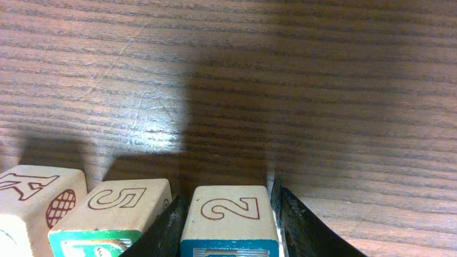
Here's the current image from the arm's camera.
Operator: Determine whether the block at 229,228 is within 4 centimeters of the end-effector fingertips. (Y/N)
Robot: Y
